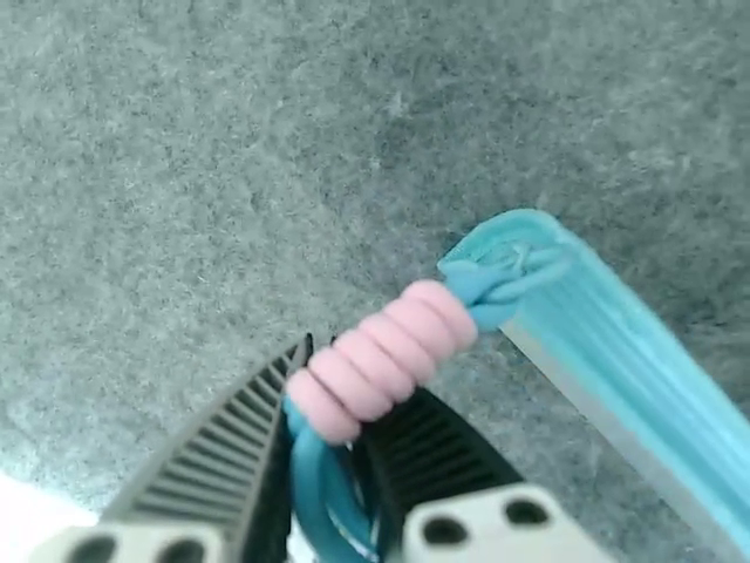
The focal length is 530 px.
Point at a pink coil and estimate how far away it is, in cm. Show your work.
Pixel: (353, 381)
Endpoints: (357, 327), (409, 395)
Size in the image = sqrt((409 - 357)^2 + (395 - 327)^2) = 86 px
Actual size ≈ 1.6 cm
Distance from the camera = focal length * actual size / size in the image = 530 * 1.6 / 86 = 9.9 cm
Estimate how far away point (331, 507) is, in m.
0.100
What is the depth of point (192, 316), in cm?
23.5
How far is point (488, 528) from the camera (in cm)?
7.2
